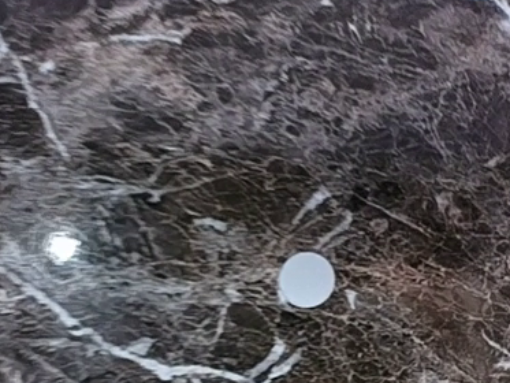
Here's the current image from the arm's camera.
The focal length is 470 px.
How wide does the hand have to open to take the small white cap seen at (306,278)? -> 2.5cm
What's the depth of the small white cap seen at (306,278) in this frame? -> 21.3cm
